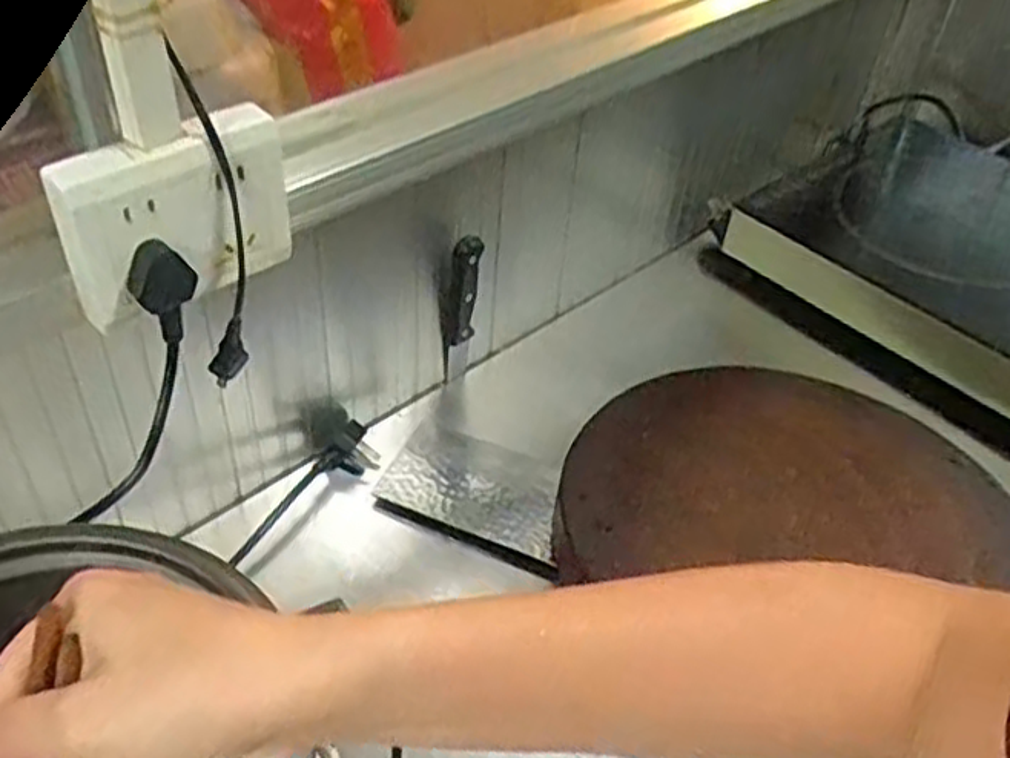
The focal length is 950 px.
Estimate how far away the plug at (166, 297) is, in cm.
49.1
